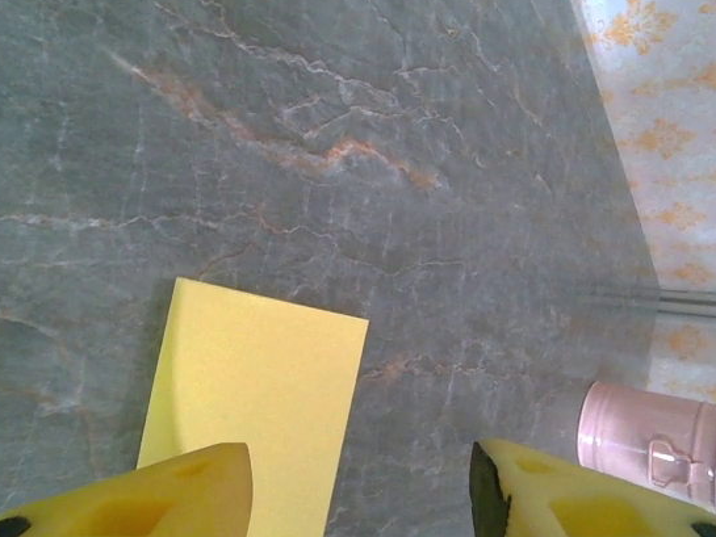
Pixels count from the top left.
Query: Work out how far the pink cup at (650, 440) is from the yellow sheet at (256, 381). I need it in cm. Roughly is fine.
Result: About 42 centimeters.
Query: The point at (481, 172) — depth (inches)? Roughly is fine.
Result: I'd say 13 inches.
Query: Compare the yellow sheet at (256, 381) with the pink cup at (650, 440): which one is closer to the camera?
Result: The yellow sheet is the nearer one.
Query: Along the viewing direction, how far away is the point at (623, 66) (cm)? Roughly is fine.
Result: Roughly 48 centimeters from the viewpoint.
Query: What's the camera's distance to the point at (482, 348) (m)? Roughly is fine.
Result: The camera is 0.34 meters from the point at (482, 348).
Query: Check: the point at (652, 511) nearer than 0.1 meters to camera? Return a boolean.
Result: true
